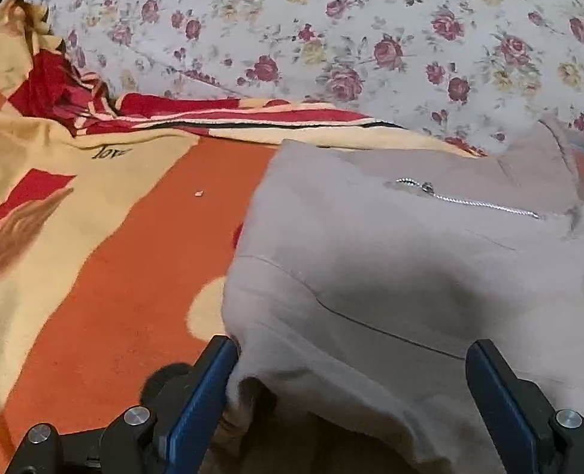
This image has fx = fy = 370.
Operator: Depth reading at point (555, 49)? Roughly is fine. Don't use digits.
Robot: Two hundred thirty-four millimetres.
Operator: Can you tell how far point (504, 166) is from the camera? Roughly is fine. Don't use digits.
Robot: Two hundred forty-seven millimetres.
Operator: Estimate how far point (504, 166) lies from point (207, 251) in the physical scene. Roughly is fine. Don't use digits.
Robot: Two hundred twenty-four millimetres.
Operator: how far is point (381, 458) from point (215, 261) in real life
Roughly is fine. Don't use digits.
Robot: One hundred thirty-four millimetres.
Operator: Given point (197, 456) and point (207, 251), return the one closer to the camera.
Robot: Point (197, 456).
